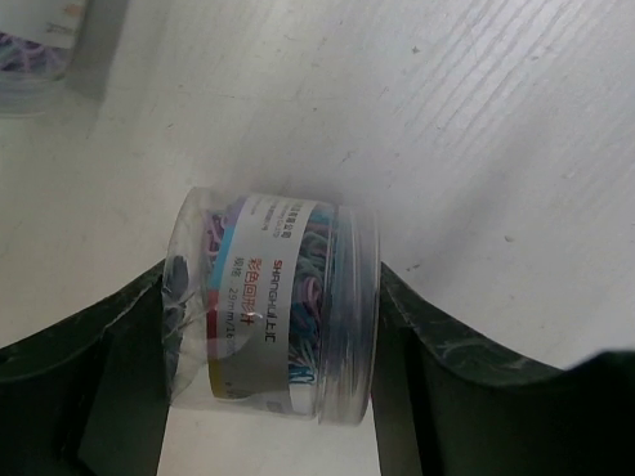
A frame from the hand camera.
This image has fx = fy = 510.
Prompt: From the camera, how far is pixel (x=179, y=241)? Measure in mm. Just the number.
Response: 125

Prompt: Would you say pixel (x=35, y=345) is behind pixel (x=340, y=359), depth-wise, from the camera's view? (yes/no)
Response: No

Prompt: Which is further off, pixel (x=200, y=236) or pixel (x=602, y=32)?
Response: pixel (x=602, y=32)

Prompt: Checking: how far is pixel (x=465, y=466) from my camera right now? Measure in mm. Just the number.
Response: 64

